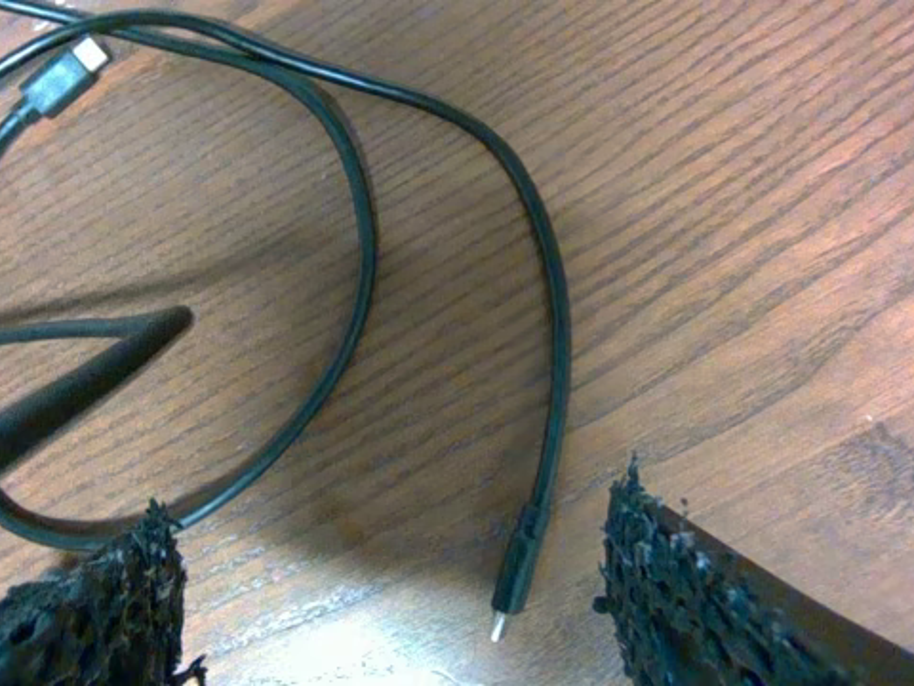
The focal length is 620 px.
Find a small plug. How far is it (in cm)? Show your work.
Pixel: (63, 79)
Edges: (26, 111), (99, 48)
Apparent size = √((99 - 26)² + (111 - 48)²) = 96 px
Physical size ≈ 3.0 cm
Distance = focal length · physical size / apparent size = 620 · 3.0 / 96 = 19.4 cm
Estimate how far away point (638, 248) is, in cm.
15.9
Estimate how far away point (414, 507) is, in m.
0.154
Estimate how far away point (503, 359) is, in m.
0.158
